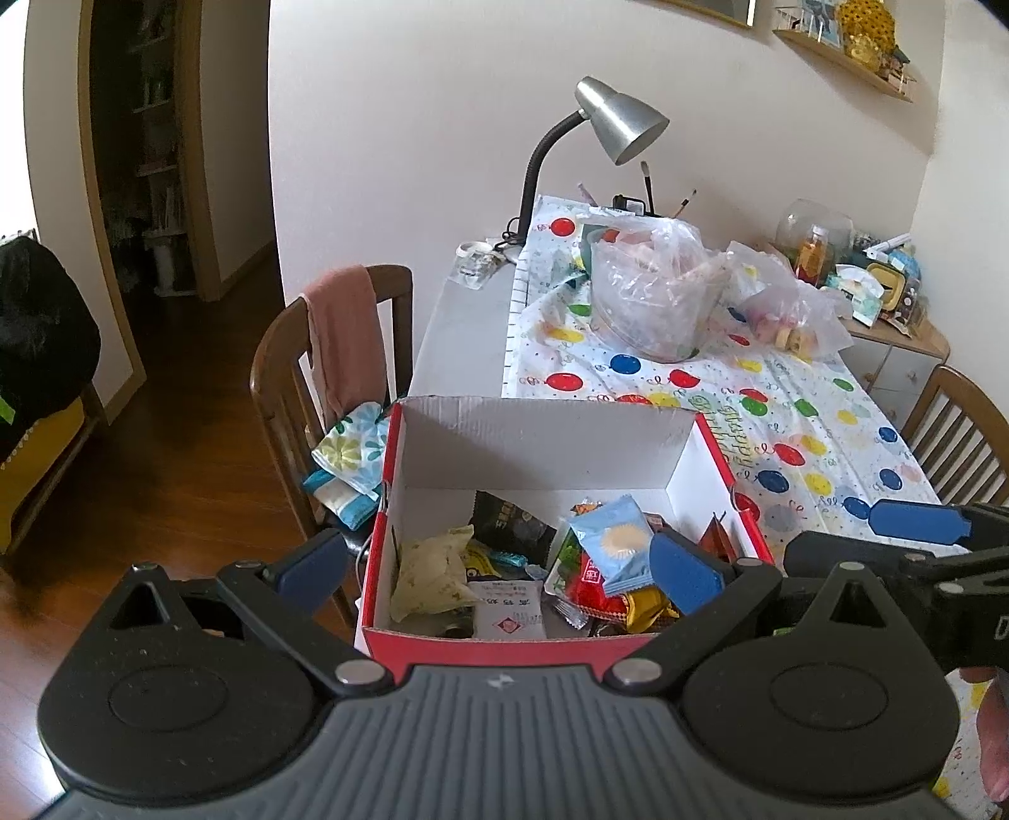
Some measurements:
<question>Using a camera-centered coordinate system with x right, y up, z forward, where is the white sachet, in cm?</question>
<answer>0.6, -14.1, 33.3</answer>
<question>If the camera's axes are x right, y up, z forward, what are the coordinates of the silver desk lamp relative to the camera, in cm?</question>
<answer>20.9, 51.4, 67.2</answer>
